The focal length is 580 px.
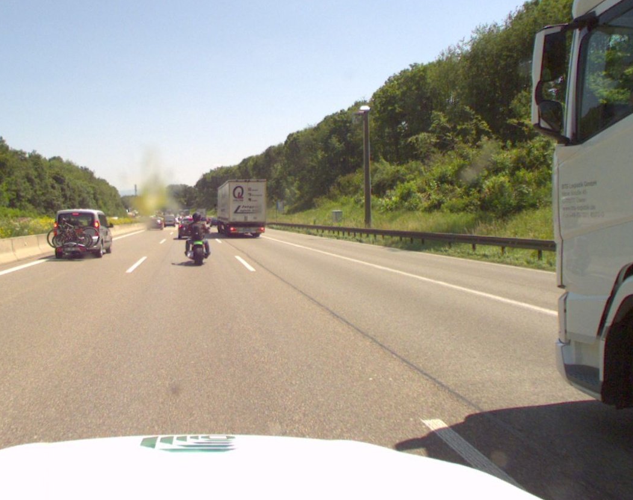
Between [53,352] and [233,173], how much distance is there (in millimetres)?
33411

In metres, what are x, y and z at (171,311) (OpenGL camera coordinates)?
(-2.34, -0.98, -9.03)

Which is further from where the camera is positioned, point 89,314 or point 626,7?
point 89,314

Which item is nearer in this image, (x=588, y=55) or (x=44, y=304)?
(x=588, y=55)

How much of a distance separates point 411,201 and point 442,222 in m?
9.11

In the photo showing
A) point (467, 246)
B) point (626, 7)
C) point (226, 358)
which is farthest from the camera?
point (467, 246)

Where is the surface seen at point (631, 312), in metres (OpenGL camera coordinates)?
(1.88, -0.37, -4.25)

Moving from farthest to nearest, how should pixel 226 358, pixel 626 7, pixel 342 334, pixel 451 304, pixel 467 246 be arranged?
pixel 467 246 → pixel 451 304 → pixel 342 334 → pixel 226 358 → pixel 626 7

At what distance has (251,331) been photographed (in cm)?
773

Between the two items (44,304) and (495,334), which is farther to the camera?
(44,304)

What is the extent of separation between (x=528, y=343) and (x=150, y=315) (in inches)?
197

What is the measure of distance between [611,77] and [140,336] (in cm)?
557

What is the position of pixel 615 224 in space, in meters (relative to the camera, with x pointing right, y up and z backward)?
(1.86, 0.19, -4.37)

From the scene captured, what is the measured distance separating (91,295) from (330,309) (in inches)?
182

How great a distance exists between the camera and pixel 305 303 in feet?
33.5

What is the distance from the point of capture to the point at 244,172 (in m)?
39.0

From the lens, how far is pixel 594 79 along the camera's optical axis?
13.1 ft

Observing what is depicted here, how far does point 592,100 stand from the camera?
14.2 ft

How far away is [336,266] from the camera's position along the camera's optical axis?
58.3 ft

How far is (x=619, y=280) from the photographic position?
14.2 ft

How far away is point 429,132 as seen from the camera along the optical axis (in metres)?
40.0

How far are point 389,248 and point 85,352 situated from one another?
70.5 feet

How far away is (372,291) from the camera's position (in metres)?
12.1
